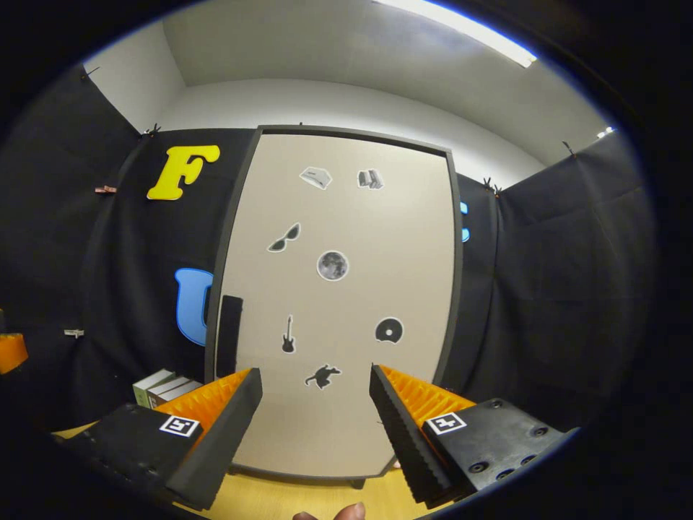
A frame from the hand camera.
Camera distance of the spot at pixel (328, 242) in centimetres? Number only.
33.4
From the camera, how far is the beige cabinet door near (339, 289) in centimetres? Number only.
32.3
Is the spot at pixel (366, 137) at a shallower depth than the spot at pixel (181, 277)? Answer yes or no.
yes
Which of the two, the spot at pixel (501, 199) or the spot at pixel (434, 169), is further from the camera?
spot at pixel (501, 199)
